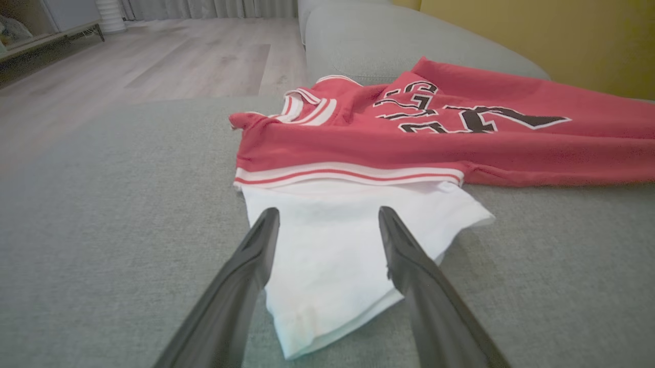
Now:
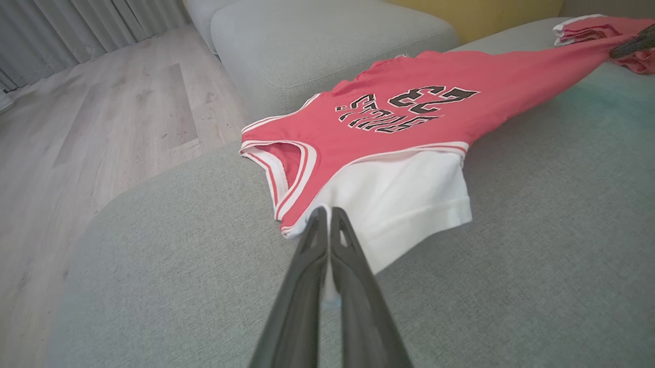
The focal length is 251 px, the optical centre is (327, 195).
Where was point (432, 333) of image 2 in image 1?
out of view
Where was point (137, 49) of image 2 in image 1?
[242, 22]
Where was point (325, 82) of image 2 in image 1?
[390, 83]
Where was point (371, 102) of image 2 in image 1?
[429, 99]
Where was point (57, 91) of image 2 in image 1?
[162, 32]
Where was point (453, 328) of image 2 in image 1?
out of view
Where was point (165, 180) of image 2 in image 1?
[179, 101]
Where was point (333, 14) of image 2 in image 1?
[426, 30]
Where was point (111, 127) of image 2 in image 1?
[188, 74]
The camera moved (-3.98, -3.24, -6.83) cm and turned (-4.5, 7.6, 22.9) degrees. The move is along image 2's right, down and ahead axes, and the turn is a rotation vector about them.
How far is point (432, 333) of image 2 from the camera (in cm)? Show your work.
Match in image 1: out of view, so can't triangulate
Depth ≈ 17.5 cm
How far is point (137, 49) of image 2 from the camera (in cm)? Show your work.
Match in image 1: (242, 22)
Lens distortion: too large to triangulate
Depth ≈ 236.2 cm
